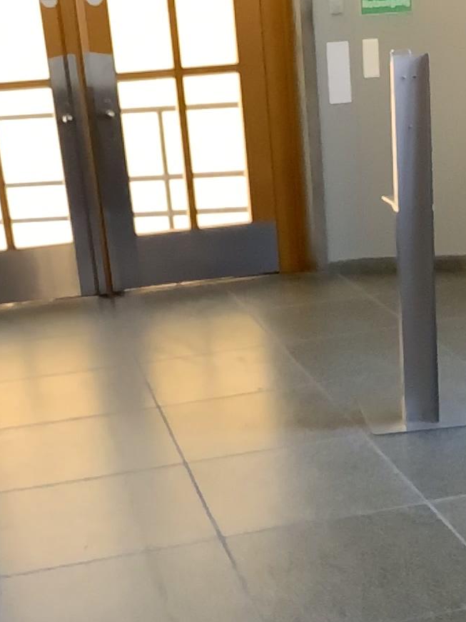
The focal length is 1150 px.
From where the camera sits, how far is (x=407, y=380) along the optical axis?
4279mm

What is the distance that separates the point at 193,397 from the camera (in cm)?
484

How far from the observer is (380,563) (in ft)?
10.7

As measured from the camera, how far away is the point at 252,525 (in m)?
3.59

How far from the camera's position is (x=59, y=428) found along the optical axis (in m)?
4.61
